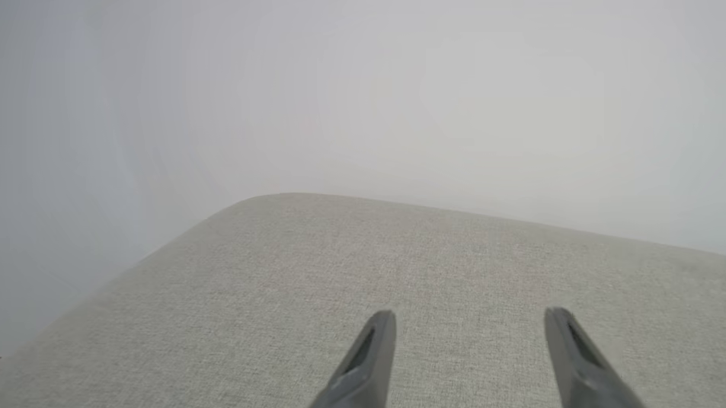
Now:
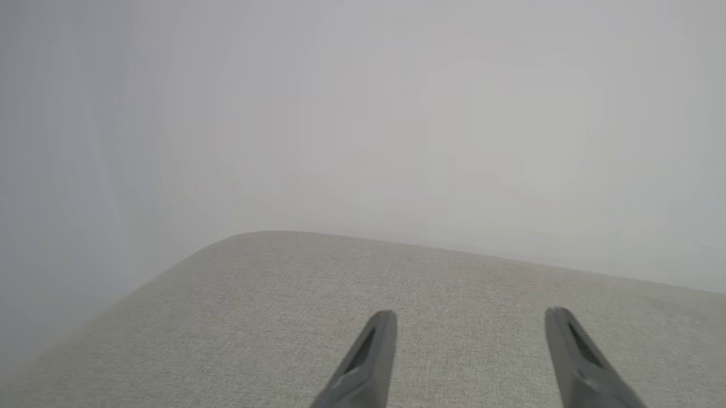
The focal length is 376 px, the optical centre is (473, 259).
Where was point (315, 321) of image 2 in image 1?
[343, 278]
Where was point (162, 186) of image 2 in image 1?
[176, 148]
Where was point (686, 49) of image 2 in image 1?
[722, 0]
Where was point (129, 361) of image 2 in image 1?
[160, 316]
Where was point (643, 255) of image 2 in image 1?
[666, 221]
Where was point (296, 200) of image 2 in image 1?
[312, 163]
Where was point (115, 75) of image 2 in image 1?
[124, 32]
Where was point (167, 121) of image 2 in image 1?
[179, 80]
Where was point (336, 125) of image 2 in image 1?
[352, 83]
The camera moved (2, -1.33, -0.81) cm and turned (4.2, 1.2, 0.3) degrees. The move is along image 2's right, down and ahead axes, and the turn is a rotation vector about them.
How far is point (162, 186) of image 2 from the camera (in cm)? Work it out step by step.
In image 1: (176, 148)
Lens distortion: too large to triangulate
Depth by eye ≈ 65.5 cm
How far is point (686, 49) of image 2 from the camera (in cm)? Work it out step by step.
In image 1: (722, 0)
Lens distortion: too large to triangulate
Depth by eye ≈ 54.5 cm
